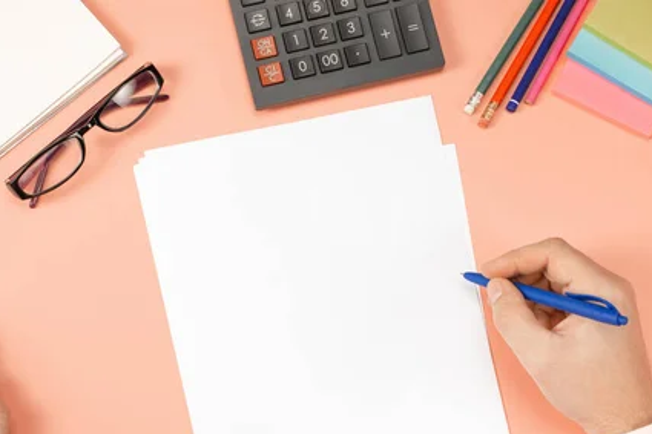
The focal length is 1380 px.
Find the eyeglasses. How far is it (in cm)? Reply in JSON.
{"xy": [74, 137], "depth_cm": 99.4}
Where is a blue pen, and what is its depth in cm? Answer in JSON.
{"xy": [565, 301], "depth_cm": 93.0}
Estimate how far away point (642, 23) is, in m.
0.981
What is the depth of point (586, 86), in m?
0.999
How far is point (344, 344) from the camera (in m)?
0.972
